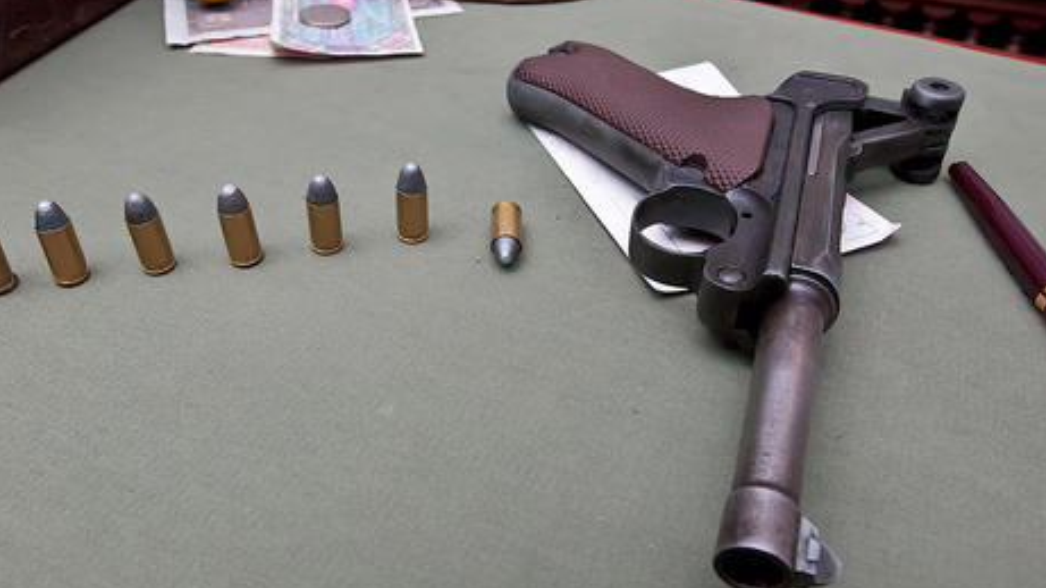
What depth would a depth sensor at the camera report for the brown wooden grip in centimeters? 35.0
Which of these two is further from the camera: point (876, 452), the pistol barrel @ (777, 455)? point (876, 452)
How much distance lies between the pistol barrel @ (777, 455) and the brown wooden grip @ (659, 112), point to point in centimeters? 15.5
